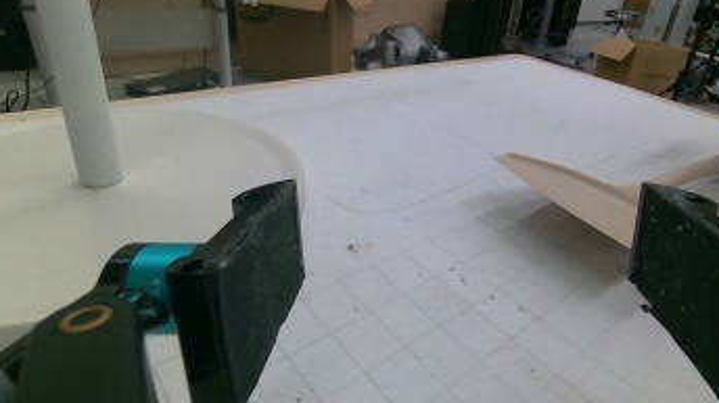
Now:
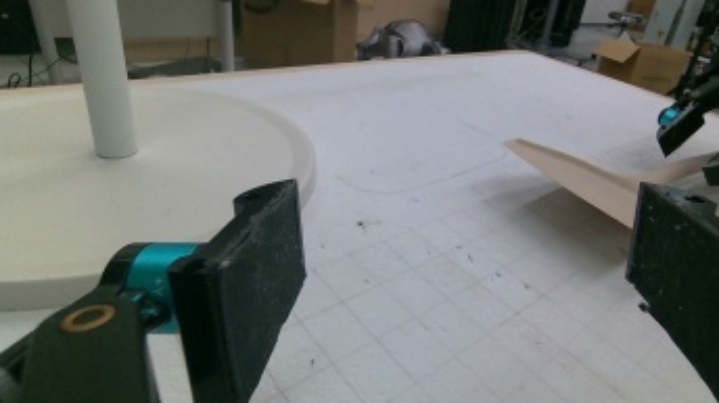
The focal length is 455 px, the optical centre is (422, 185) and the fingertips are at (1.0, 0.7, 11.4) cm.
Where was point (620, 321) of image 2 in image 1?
[617, 343]
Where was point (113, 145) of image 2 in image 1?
[96, 172]
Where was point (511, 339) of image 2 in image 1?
[504, 367]
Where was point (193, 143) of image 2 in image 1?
[179, 167]
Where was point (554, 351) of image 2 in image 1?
[550, 379]
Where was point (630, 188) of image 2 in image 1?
[626, 199]
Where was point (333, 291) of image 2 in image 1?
[321, 321]
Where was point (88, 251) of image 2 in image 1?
[71, 290]
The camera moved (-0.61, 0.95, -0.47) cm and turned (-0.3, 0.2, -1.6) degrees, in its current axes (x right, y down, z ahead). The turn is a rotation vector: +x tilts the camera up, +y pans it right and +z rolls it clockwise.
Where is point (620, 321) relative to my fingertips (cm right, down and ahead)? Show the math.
In image 1: (617, 343)
Lens distortion: small
With the camera's turn undone = (617, 343) rotated by (0.3, -0.2, 1.6) degrees = (610, 345)
Disparity in y = 345 - 321 = 24 px
Pixels from centre = 345 - 185 = 160 px
Depth = (focal length * move down - pixels from centre * move ahead) / disparity = (455 * 0.95 - 160 * (-0.47)) / 24 = (432.25 - (-75.2)) / 24 = 507.45 / 24 = 21.1 cm
Right of the camera = (x - centre x) * depth / focal length = (620 - 422) * 21.1 / 455 = 9.2 cm
Down from the camera = (y - centre y) * depth / focal length = (321 - 185) * 21.1 / 455 = 6.3 cm
From the fingertips = (right, down, depth) - fingertips = (9.2, 6.3, 21.1) - (1.0, 0.7, 11.4) = (8.2, 5.6, 9.7) cm
Between the fingers? no
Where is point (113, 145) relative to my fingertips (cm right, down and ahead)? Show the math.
In image 1: (96, 172)
Lens distortion: small
With the camera's turn undone = (96, 172) rotated by (0.3, -0.2, 1.6) degrees = (94, 160)
Disparity in x = 94 - 113 = -19 px
Pixels from centre = 94 - 422 = -328 px
Depth = (focal length * move right - pixels from centre * move ahead) / disparity = (455 * (-0.61) - (-328) * (-0.47)) / (-19) = (-277.55 - 154.16) / (-19) = -431.71 / (-19) = 22.7 cm
Right of the camera: about -15.6 cm
Down from the camera: about -2.1 cm
From the fingertips = (right, down, depth) - fingertips = (-15.6, -2.1, 22.7) - (1.0, 0.7, 11.4) = (-16.6, -2.8, 11.3) cm
Between the fingers? no
